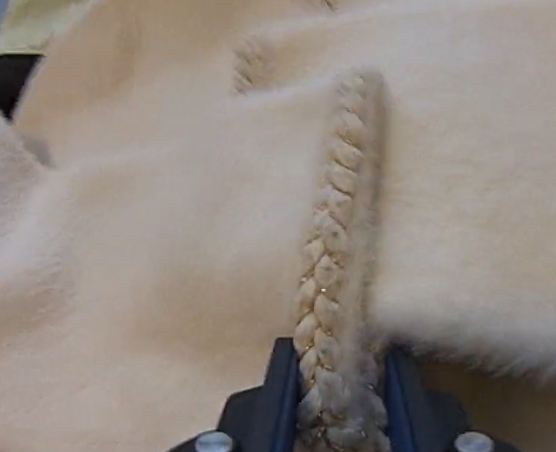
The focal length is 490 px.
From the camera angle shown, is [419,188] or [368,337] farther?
[419,188]

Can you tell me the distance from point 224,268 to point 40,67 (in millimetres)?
255

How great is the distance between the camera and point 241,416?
9.6 centimetres

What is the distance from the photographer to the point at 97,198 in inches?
9.37

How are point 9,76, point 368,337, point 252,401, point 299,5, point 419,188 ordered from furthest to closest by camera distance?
point 9,76 > point 299,5 > point 419,188 > point 368,337 > point 252,401

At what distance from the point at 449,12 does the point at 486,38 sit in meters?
0.026

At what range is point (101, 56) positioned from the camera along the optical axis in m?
0.294

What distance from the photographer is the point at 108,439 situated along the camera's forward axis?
0.164 m

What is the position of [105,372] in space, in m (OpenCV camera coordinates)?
(-0.071, 0.058, 0.182)

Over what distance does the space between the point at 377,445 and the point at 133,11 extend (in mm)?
286

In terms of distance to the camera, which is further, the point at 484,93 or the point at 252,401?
the point at 484,93

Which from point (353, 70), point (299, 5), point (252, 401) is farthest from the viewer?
point (299, 5)

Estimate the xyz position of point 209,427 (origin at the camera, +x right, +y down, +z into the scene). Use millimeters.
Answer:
(-24, 67, 151)

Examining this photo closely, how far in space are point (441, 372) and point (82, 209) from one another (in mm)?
190

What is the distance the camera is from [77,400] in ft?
0.585

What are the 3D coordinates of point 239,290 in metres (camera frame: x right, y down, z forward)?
(-0.013, 0.022, 0.166)

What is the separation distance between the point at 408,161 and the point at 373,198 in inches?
0.80

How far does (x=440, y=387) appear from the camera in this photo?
135 mm

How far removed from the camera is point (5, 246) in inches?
8.92

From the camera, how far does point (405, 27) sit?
0.660ft

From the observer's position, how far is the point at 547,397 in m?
0.120

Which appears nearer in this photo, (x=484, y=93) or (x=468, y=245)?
(x=468, y=245)

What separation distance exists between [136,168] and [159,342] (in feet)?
0.313
